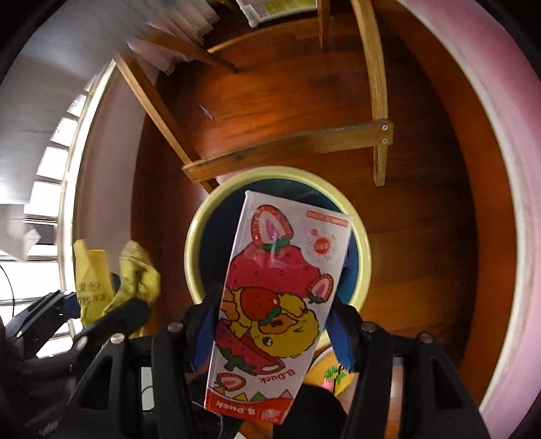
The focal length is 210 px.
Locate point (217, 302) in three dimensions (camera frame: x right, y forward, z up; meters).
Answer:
(-0.026, 0.096, -0.035)

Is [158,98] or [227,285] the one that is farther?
[158,98]

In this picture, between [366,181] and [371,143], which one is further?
[366,181]

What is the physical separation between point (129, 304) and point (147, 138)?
30.61 inches

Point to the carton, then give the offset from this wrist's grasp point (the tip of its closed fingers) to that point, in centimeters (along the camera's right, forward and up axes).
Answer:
(270, 304), offset (-0.1, -4.0, 0.4)

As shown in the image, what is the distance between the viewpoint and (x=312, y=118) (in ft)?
1.604

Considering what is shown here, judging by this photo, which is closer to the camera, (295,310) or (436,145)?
(295,310)

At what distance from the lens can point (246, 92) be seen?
1.819ft

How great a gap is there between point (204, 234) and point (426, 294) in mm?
493

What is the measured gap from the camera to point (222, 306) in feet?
0.294

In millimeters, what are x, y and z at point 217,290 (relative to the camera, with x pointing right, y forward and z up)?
(-28, 104, -31)

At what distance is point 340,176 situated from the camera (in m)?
0.452

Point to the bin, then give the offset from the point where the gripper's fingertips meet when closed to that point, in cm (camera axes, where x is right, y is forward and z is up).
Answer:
(194, 233), offset (-10.8, 14.7, 3.6)

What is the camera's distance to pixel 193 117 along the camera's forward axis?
2.024 ft

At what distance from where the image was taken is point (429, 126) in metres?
0.373

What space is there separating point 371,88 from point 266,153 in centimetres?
22.7

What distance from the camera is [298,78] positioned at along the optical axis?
0.503 meters

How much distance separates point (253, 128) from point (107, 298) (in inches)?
22.24

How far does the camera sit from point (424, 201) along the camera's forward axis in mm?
382
